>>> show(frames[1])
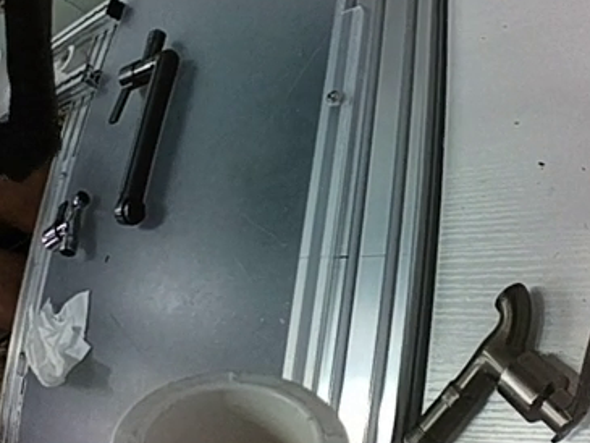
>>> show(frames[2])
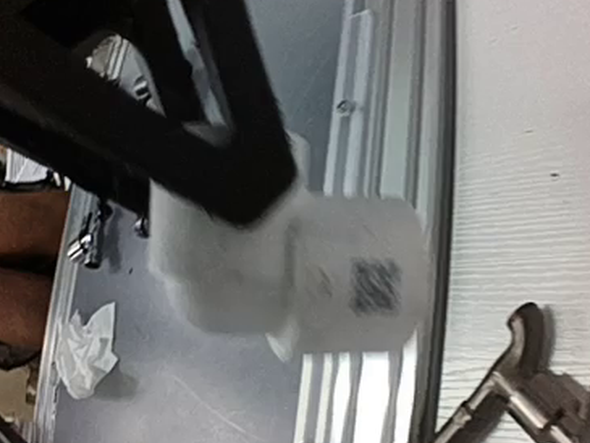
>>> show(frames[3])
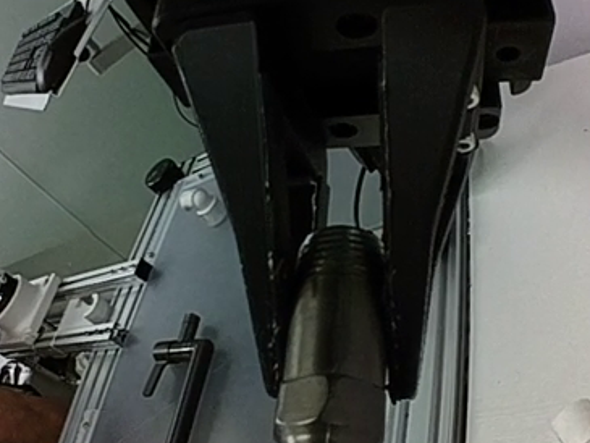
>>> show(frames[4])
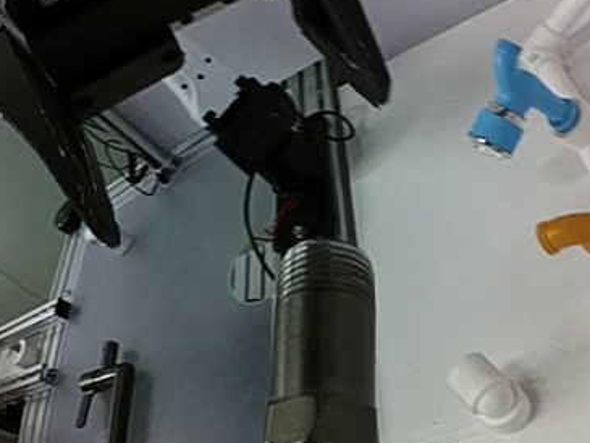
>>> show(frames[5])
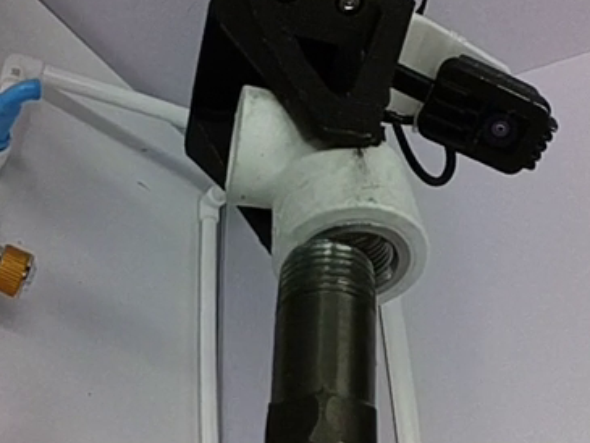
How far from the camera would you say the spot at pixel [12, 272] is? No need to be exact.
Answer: 39cm
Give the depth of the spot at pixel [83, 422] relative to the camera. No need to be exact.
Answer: 57cm
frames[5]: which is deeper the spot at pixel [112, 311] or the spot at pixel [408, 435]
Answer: The spot at pixel [112, 311]
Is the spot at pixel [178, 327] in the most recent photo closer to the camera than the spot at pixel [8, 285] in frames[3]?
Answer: Yes
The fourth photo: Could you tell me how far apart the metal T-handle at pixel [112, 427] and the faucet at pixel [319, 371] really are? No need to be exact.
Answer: 58cm
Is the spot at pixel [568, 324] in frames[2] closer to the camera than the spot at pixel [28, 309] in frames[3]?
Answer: Yes
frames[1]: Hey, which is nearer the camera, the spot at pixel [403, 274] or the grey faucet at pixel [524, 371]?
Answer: The grey faucet at pixel [524, 371]
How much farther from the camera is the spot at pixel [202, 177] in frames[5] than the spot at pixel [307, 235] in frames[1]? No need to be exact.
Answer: 58cm
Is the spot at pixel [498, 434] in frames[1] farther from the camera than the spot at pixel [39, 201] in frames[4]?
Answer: No
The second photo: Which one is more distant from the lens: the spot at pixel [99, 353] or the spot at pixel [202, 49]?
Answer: The spot at pixel [99, 353]
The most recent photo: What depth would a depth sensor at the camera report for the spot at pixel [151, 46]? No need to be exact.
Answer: 80cm
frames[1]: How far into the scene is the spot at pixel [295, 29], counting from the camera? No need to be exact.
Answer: 47cm
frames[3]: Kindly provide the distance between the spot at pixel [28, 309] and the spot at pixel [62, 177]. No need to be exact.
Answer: 86cm
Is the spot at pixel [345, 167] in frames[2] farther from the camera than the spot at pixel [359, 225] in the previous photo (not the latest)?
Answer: No
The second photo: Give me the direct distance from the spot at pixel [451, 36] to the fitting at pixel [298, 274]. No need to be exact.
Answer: 31cm
